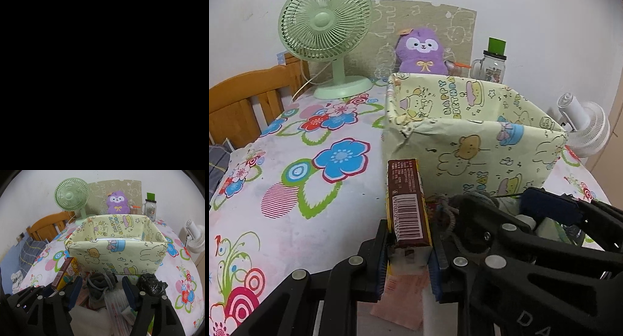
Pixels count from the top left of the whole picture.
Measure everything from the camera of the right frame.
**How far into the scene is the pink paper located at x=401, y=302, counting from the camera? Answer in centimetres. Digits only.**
11.4

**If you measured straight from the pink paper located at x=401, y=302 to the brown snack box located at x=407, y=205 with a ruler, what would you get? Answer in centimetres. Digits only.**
8.2

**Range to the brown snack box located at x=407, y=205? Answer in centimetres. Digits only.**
10.1

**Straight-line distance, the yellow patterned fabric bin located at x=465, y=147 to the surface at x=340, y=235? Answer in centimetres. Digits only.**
13.8

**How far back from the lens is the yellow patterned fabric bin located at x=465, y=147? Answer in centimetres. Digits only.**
14.4

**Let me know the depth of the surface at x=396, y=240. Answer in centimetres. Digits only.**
8.4

